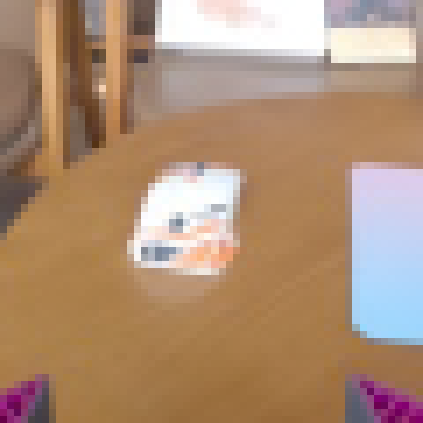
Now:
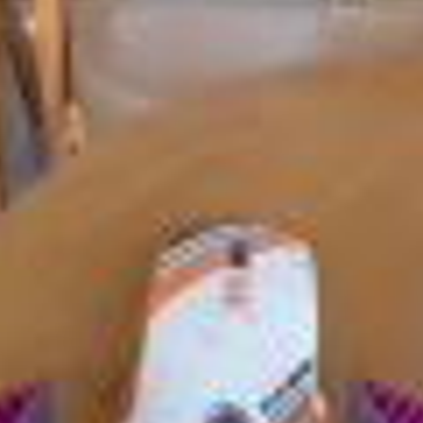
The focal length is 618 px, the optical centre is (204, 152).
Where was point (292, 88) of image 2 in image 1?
[263, 109]
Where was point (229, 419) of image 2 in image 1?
[178, 221]
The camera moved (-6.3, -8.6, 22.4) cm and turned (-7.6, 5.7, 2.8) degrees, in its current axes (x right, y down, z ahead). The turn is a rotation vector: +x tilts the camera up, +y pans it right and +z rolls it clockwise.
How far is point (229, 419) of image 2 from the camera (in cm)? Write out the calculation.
Match in image 1: (178, 221)
Lens distortion: too large to triangulate
Estimated depth ≈ 17.1 cm
